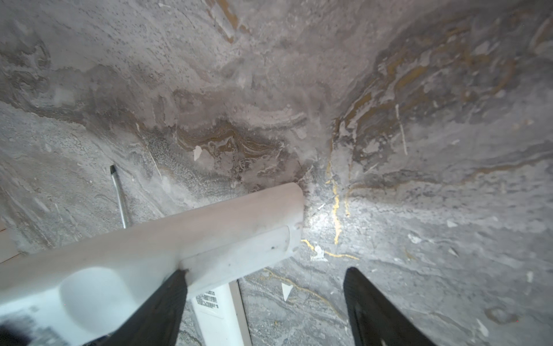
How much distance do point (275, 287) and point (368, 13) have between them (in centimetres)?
18.8

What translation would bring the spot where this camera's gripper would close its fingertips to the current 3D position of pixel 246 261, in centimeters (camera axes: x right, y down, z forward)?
(-0.9, -0.3, 1.3)

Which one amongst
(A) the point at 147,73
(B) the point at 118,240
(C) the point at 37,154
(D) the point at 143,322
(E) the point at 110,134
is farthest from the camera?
(C) the point at 37,154

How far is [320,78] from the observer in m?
0.108

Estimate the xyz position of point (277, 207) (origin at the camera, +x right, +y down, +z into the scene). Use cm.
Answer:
(0.7, 2.0, 10.9)

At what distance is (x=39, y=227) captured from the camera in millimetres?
313

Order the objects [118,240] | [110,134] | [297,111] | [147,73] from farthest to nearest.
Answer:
[110,134] > [147,73] > [297,111] > [118,240]

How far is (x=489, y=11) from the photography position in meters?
0.080

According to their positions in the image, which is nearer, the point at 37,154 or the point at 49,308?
the point at 49,308

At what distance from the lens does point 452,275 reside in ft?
0.378

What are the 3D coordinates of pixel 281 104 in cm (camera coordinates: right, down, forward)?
(1.0, -3.8, 11.9)

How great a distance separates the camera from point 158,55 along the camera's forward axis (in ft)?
0.457

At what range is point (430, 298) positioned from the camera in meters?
0.124

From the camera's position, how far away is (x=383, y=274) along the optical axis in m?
0.130

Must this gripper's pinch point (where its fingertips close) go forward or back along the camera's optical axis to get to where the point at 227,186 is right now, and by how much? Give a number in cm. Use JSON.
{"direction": "forward", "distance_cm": 5.9}

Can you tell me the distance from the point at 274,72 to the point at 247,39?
0.024 m

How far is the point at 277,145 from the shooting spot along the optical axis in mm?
129

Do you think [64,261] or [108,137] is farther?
[108,137]

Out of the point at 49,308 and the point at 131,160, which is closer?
the point at 49,308

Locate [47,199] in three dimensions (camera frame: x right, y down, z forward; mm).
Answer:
(-305, 39, 271)

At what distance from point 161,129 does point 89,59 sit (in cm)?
8.6

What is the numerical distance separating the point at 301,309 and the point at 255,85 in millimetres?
172

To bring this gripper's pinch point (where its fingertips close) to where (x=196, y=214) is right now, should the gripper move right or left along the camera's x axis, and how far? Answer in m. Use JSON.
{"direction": "left", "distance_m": 0.033}

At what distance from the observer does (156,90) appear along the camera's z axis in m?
0.149

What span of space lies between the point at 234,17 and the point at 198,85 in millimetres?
45

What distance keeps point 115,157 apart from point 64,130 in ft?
0.250

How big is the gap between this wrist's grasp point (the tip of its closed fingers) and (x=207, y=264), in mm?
28
